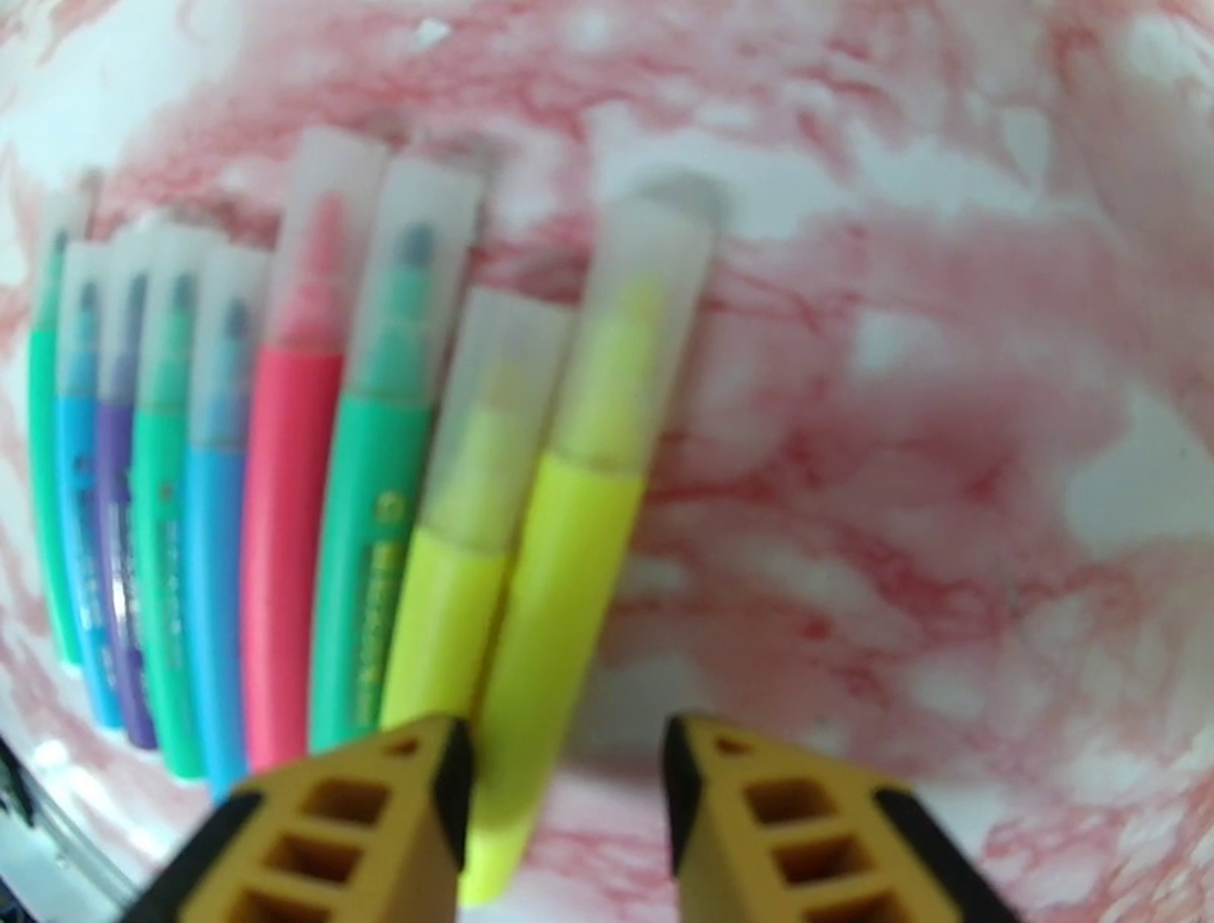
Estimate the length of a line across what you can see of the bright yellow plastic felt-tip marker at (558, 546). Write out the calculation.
True span ≈ 1.5 cm
Opposite edges: (521, 537), (621, 563)
Span in the image = √((621 - 521)² + (563 - 537)²) = 103 px
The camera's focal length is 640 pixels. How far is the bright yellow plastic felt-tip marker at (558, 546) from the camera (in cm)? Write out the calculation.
Depth = focal length × true span / span in the image = 640 × 1.5 / 103 = 9.3 cm
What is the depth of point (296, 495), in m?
0.097
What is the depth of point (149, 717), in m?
0.118
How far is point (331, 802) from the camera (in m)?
0.068
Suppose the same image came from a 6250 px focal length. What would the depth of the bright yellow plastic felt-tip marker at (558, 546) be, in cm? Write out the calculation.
Depth = focal length × true span / span in the image = 6250 × 1.5 / 103 = 91.0 cm
